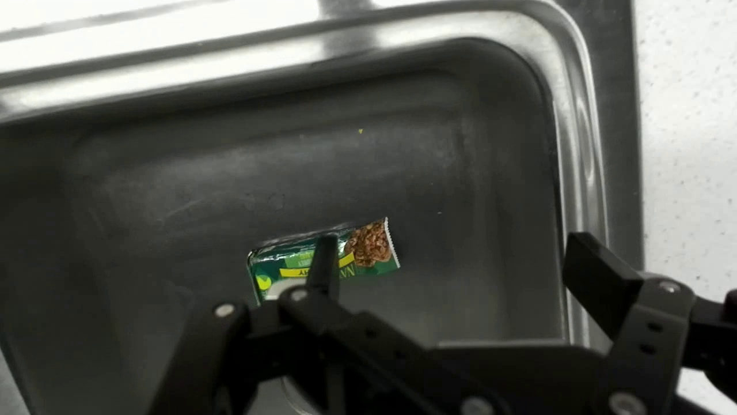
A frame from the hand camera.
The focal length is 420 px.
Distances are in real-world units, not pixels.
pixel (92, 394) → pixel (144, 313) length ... 0.08 m
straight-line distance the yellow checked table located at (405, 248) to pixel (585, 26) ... yellow checked table not found
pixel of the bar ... (369, 245)
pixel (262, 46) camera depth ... 0.23 m
